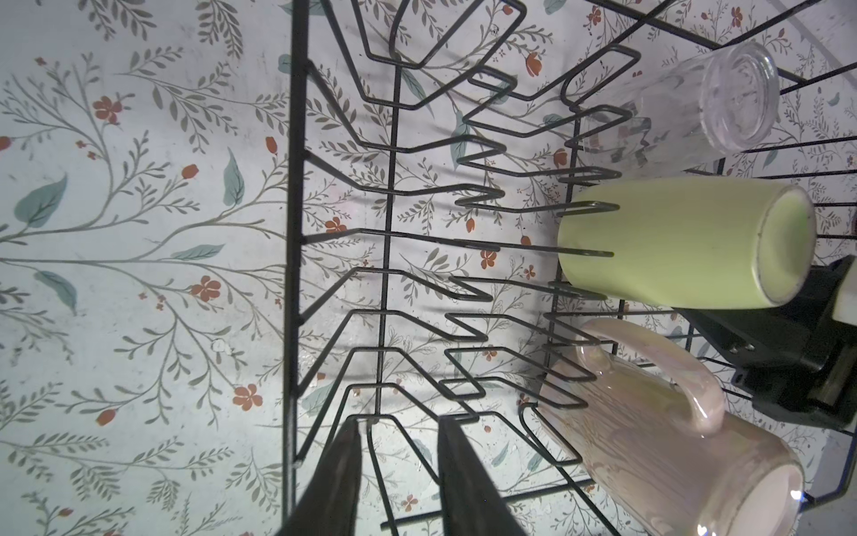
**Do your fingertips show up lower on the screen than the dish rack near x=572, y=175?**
Yes.

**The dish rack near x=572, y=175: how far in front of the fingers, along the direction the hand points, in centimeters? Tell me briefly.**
Close to 20.6 cm.

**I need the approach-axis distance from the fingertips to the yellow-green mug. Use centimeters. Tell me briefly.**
About 8.3 cm.

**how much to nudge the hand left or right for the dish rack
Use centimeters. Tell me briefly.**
Roughly 15.3 cm to the right for the dish rack.

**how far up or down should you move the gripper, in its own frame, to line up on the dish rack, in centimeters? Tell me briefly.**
Approximately 3.6 cm up.

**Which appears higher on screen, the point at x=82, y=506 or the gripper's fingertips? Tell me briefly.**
The gripper's fingertips are higher in the image.

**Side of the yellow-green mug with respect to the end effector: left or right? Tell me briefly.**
The yellow-green mug? right.

